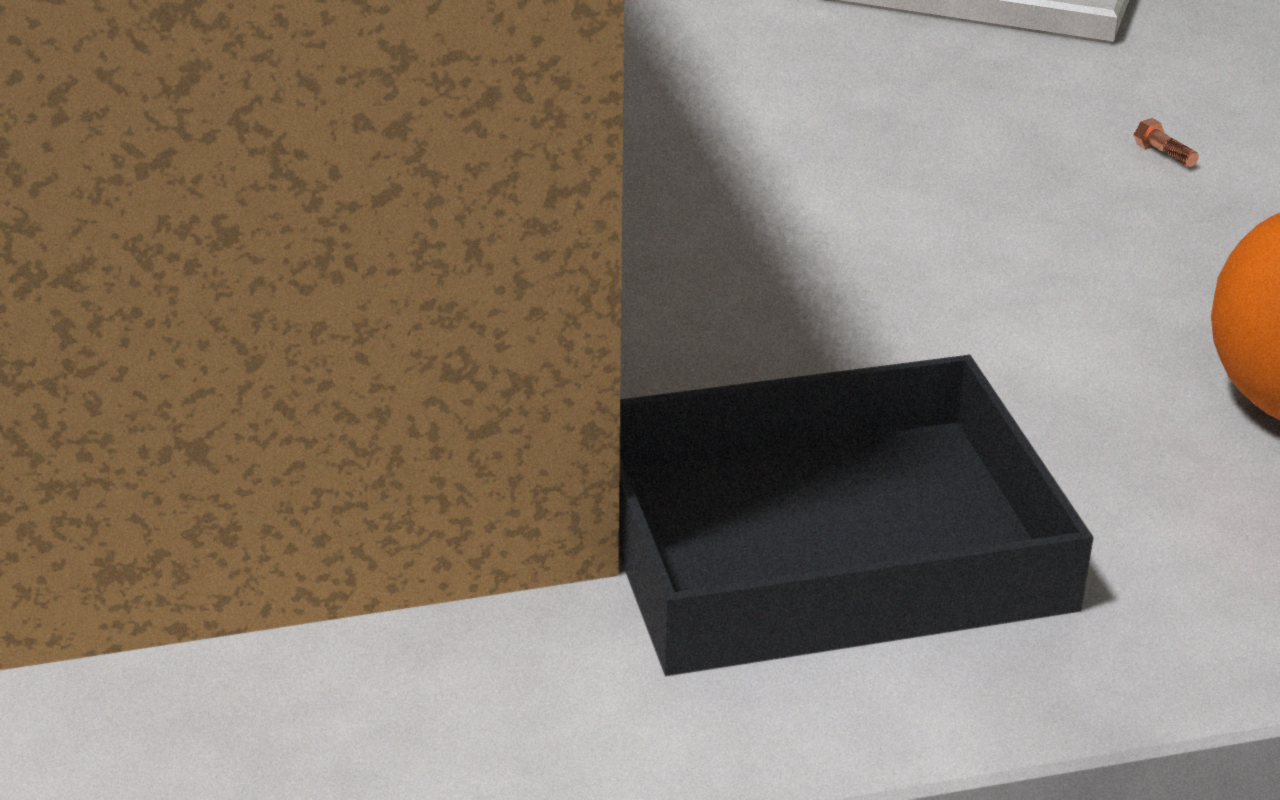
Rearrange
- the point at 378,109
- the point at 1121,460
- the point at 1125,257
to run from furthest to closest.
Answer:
the point at 1125,257
the point at 1121,460
the point at 378,109

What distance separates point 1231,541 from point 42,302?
1.034 ft

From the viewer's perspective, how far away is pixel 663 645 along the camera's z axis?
52.8 cm

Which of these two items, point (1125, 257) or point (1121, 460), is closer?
point (1121, 460)

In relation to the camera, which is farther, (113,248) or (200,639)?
(200,639)

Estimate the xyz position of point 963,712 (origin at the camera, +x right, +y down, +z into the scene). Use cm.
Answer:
(7.9, 7.6, 52.2)

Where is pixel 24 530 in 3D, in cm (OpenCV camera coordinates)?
(-14.6, 3.1, 50.9)

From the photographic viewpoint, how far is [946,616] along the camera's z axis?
0.543m

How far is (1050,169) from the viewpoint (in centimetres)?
75.1

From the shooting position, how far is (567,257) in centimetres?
50.5

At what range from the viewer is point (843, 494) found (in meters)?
0.589

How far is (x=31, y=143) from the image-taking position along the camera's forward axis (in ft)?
1.492

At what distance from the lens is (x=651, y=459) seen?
1.964ft

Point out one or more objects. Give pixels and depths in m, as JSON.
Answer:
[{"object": "tray", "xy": [838, 507], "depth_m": 0.584}]

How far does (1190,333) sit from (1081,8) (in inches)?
8.37

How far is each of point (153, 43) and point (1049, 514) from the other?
25.8 centimetres

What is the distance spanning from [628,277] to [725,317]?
0.038m

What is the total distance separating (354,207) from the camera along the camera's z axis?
483 mm
